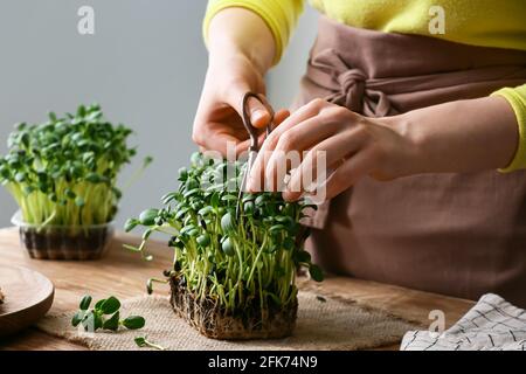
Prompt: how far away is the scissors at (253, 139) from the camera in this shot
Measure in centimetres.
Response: About 128.2 cm.

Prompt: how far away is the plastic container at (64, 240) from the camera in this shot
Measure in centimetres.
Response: About 158.2 cm.

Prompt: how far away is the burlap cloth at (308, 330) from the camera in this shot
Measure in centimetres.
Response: About 130.7 cm.

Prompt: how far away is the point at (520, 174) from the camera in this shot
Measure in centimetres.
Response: About 146.7 cm.

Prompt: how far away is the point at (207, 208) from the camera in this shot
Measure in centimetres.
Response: About 123.7 cm.

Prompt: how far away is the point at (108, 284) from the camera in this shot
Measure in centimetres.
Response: About 147.1 cm.

